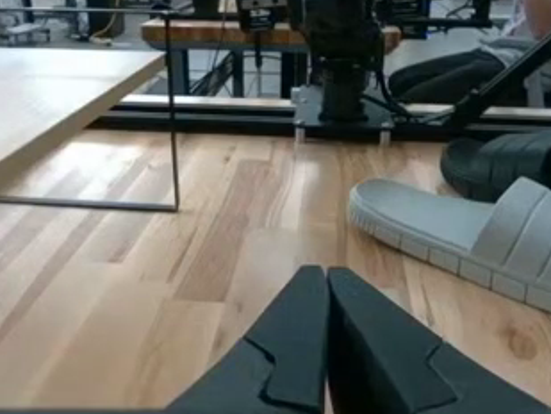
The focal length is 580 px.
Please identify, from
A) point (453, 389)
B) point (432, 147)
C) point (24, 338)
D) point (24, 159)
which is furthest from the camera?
point (432, 147)

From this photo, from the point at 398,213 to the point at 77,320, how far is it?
264 millimetres

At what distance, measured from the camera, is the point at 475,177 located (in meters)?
0.56

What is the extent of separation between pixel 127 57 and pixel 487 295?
341 mm

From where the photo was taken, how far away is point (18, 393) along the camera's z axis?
0.34 metres

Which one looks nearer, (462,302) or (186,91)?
(462,302)

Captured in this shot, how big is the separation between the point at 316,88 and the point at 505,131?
0.27 m

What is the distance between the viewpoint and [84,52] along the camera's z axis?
19.17 inches

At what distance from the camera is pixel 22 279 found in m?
0.44

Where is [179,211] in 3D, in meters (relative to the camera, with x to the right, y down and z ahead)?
(-0.092, 0.004, 0.554)

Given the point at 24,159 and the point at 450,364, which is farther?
the point at 24,159

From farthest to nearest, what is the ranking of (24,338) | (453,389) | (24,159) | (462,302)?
1. (462,302)
2. (24,338)
3. (24,159)
4. (453,389)

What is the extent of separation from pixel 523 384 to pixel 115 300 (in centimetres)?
27.6

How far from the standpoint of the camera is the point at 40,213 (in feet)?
1.80

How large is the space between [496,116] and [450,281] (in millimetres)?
404

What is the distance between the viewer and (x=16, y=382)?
0.34 m

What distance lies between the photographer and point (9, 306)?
1.350ft

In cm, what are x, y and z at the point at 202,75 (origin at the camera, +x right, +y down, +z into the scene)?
(-24.9, -44.7, 196.4)

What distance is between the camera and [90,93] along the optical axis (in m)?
0.36

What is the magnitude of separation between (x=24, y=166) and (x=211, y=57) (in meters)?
1.71

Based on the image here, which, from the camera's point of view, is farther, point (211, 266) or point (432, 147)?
point (432, 147)

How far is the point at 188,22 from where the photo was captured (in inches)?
71.75

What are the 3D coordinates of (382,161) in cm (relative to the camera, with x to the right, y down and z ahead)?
(12.6, -5.4, 68.1)
